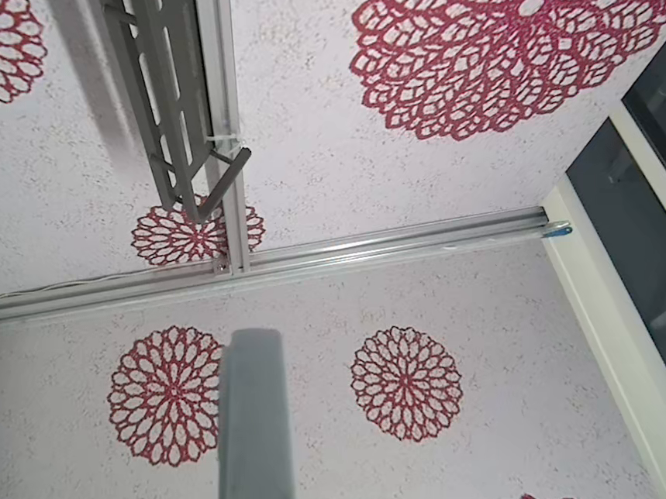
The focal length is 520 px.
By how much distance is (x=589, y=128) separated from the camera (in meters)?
0.808

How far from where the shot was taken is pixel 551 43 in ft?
2.124

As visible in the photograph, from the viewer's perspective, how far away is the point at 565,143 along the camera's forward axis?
82.4cm

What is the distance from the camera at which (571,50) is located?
0.665 metres

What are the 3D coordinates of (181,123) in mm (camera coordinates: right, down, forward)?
(-152, -115, 501)

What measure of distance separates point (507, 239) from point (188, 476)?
647 mm

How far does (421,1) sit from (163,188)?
314mm

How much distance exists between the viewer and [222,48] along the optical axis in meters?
0.497

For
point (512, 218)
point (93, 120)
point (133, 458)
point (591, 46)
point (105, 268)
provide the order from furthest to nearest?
1. point (512, 218)
2. point (105, 268)
3. point (133, 458)
4. point (591, 46)
5. point (93, 120)

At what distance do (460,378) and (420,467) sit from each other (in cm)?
14.6

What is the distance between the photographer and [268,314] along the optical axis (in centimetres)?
86.1

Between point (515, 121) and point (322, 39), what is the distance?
323 millimetres

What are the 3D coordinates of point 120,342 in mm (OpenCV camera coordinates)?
(-354, 144, 812)

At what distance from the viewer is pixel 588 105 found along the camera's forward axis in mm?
760

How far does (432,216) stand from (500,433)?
33.6 centimetres

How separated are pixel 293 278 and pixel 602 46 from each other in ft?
1.691

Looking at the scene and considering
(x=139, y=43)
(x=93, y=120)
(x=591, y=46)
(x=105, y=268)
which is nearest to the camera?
(x=139, y=43)

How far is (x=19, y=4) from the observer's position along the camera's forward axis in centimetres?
44.4

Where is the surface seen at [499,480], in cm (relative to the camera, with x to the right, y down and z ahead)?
(23.0, 31.1, 77.2)

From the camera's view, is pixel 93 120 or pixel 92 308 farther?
pixel 92 308

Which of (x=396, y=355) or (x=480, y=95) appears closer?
(x=480, y=95)

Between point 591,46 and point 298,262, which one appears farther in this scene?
point 298,262

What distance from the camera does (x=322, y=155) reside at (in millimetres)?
710
